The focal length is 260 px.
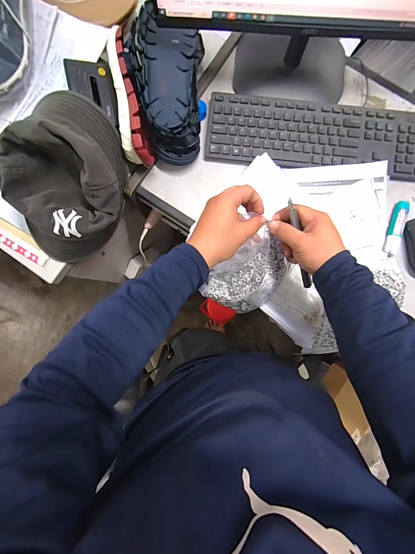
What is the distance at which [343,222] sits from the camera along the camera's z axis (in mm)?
477

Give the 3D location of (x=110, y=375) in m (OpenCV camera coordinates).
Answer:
(-0.094, 0.096, 0.254)

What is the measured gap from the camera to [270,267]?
409 mm

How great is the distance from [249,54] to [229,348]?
1.898 feet

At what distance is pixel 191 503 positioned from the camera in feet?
0.545

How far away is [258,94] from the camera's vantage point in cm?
50.0

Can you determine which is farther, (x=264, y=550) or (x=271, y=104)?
(x=271, y=104)

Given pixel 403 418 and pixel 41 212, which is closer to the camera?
pixel 403 418

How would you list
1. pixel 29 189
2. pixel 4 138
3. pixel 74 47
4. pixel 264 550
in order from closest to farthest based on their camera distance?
pixel 264 550
pixel 4 138
pixel 29 189
pixel 74 47

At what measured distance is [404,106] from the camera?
0.508 meters

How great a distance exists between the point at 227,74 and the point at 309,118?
191mm

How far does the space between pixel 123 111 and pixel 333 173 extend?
39.2cm

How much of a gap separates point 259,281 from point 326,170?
0.851 feet

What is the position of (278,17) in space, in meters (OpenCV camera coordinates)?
(0.109, -0.398, 0.401)

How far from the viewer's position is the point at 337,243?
1.077 feet

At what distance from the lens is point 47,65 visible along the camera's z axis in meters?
0.494

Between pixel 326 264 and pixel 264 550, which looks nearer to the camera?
pixel 264 550

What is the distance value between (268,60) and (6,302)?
1391mm

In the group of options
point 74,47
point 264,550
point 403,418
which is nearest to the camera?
point 264,550

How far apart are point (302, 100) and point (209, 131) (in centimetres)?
19.2

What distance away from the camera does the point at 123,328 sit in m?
0.276

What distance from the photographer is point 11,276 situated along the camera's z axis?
121.7cm

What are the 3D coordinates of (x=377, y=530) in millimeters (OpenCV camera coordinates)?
(112, 167, 172)
